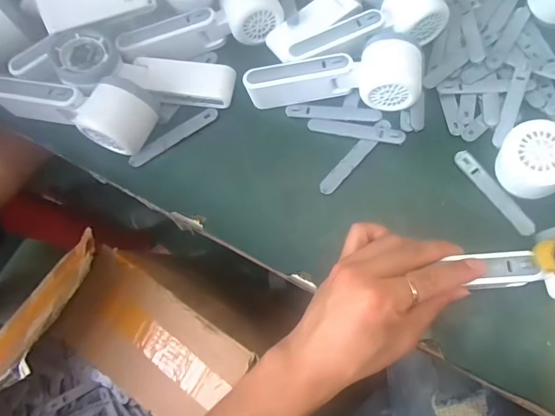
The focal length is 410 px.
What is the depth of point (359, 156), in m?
0.385
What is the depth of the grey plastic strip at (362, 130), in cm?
39.5
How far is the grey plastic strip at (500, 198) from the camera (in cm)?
37.2
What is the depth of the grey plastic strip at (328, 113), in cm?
40.8
